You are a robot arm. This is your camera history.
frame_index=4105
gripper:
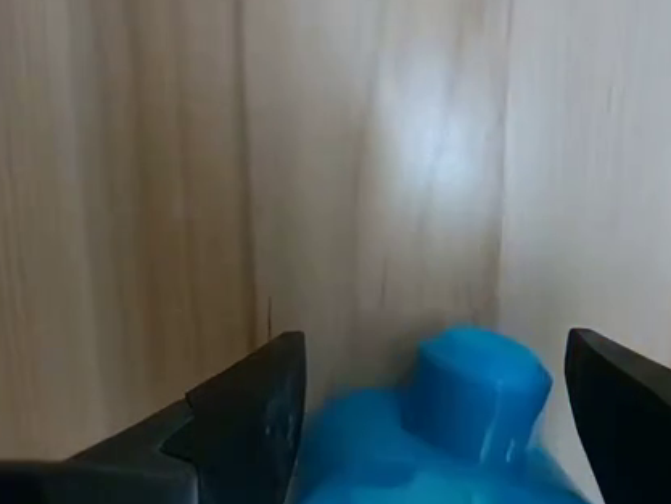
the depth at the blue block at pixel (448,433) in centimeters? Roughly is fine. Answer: It's about 10cm away.
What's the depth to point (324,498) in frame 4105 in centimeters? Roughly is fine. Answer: It's 8cm away.
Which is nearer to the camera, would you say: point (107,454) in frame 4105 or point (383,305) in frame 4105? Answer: The nearer one is point (107,454) in frame 4105.
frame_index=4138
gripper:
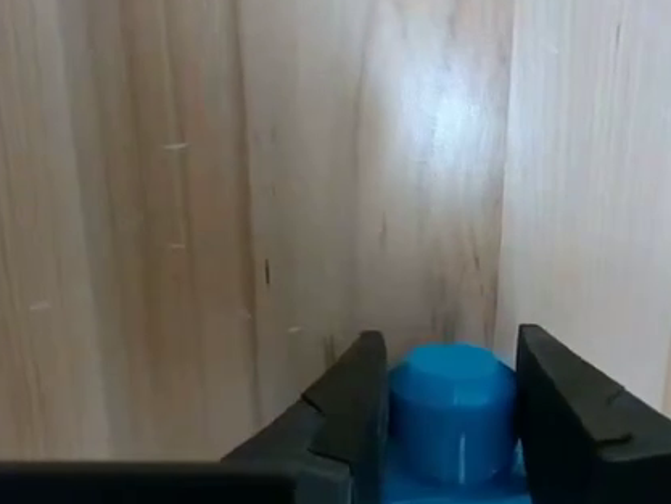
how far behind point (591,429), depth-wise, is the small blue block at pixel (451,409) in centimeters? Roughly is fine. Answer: I'd say 2cm.
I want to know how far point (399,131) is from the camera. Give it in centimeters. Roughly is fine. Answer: The depth is 10cm.
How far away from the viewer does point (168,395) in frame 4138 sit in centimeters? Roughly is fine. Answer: Somewhere near 11cm.
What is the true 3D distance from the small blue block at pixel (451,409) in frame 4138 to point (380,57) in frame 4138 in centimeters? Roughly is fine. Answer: 7cm
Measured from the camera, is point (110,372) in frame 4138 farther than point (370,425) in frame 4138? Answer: Yes
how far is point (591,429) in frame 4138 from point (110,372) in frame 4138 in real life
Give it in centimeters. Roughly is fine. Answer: Estimated: 9cm.
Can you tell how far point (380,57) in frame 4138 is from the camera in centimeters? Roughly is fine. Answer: I'd say 10cm.
